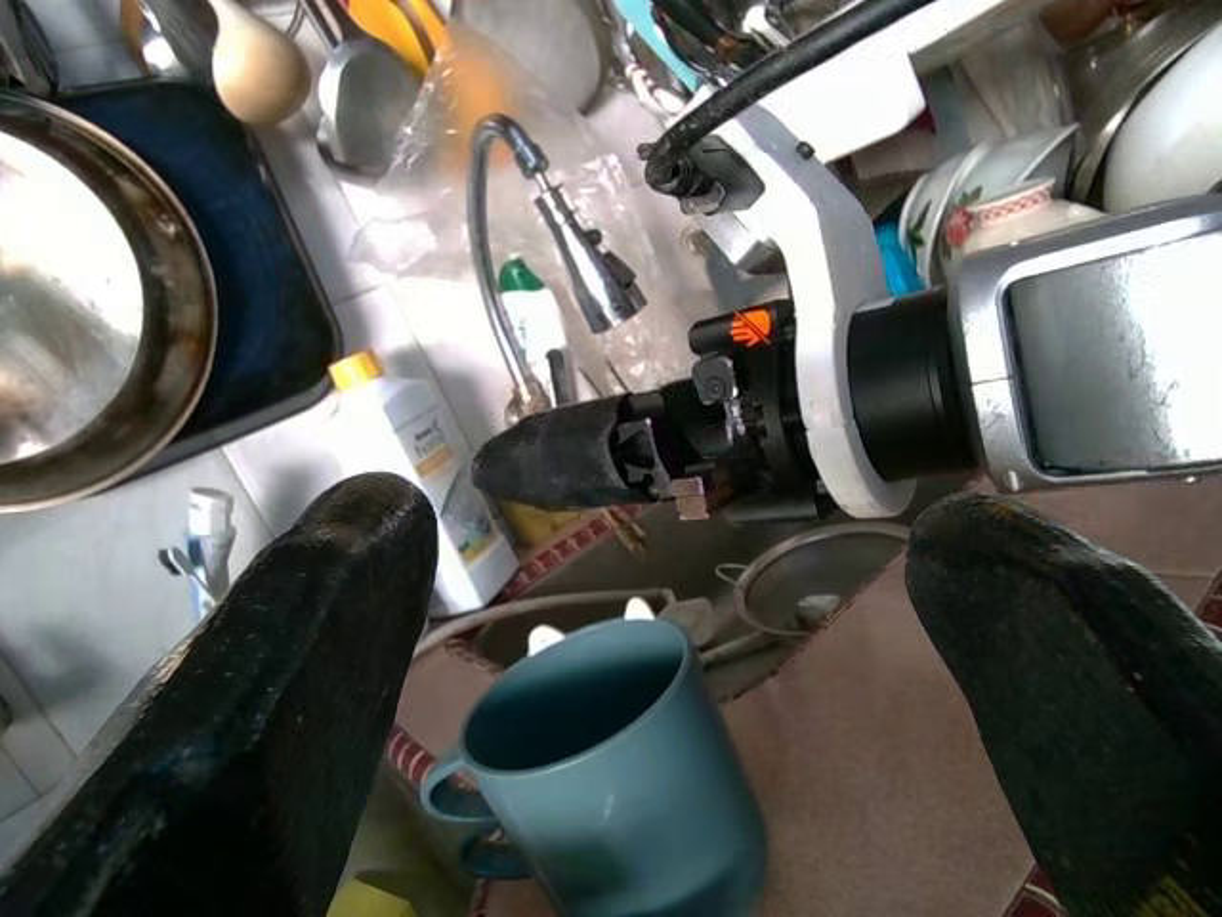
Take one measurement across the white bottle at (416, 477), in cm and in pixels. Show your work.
Real size ≈ 22.5 cm
Endpoints: (350, 355), (484, 604)
Size in pixels = √((484 - 350)² + (604 - 355)²) = 283 px
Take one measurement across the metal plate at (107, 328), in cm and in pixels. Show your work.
Real size ≈ 23.9 cm
Endpoints: (107, 136), (107, 484)
Size in pixels = 484 - 136 = 348 px
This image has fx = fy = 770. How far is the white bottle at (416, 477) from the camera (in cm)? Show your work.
Distance = focal length · real size / size in pixels = 770 · 22.5 / 283 = 61.2 cm
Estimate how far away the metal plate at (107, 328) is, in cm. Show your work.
Distance = focal length · real size / size in pixels = 770 · 23.9 / 348 = 52.9 cm
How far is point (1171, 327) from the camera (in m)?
0.145
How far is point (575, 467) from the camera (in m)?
0.221
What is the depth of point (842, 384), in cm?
18.9
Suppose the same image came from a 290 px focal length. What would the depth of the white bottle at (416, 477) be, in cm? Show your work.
Distance = focal length · real size / size in pixels = 290 · 22.5 / 283 = 23.1 cm
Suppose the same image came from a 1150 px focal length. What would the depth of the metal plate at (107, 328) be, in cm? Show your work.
Distance = focal length · real size / size in pixels = 1150 · 23.9 / 348 = 79.0 cm
